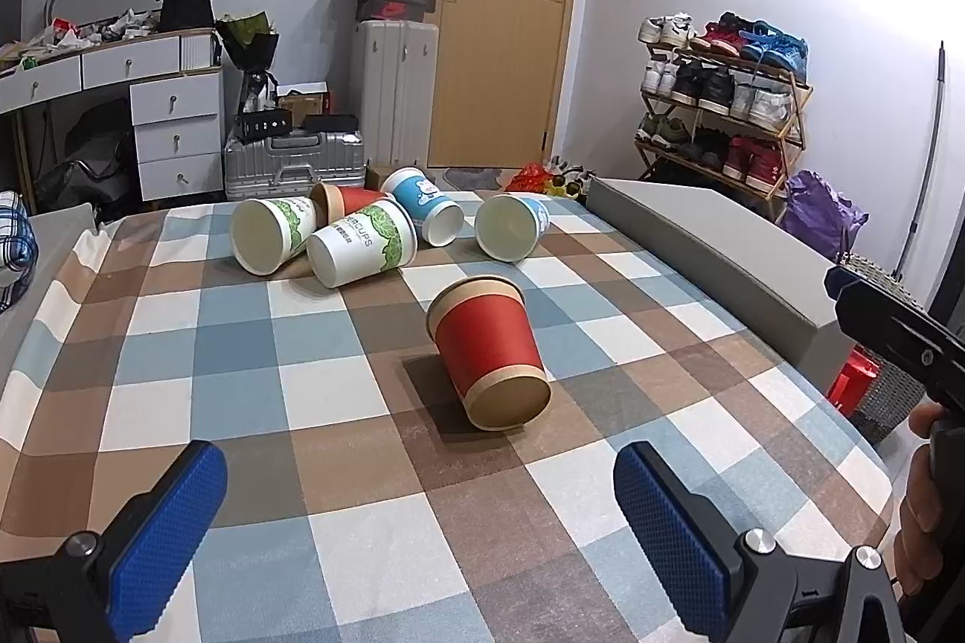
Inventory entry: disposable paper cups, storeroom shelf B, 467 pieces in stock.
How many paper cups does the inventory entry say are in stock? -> The entry lists 467 pieces in stock.
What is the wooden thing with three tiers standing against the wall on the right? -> It is a rack holding pairs of shoes.
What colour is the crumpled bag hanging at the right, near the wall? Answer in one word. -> Purple
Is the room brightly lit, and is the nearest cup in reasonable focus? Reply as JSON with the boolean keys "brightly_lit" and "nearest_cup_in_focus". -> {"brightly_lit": true, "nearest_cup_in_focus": true}
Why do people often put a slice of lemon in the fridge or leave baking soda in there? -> To reduce bad smells
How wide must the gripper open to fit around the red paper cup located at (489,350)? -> Roughly 5.7 cm.
